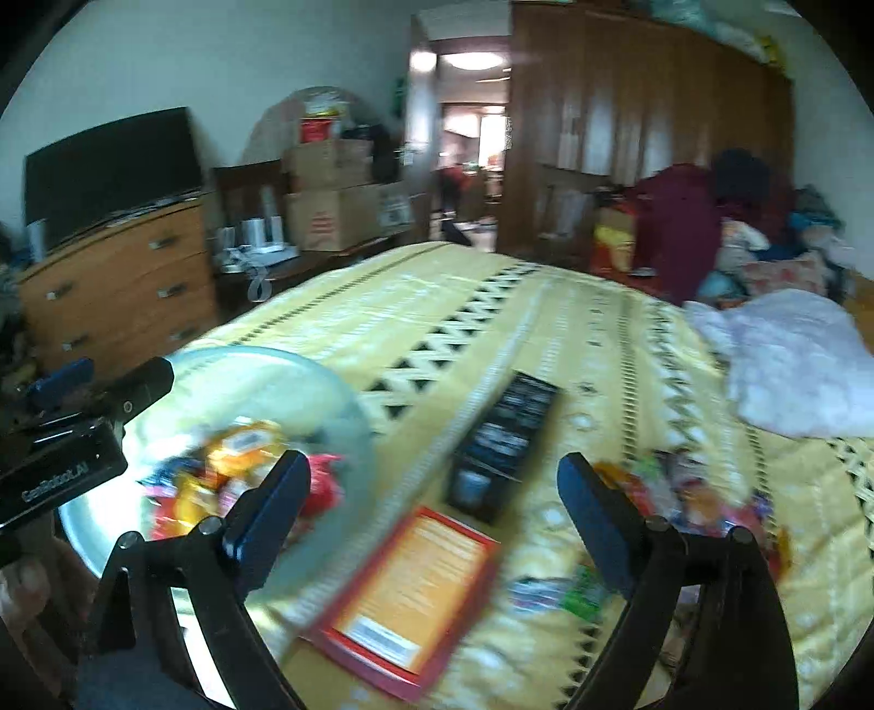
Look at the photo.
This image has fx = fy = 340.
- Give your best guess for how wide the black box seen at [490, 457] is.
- 6.5 cm
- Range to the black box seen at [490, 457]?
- 32.1 cm
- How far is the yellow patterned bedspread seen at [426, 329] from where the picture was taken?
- 70.1 cm
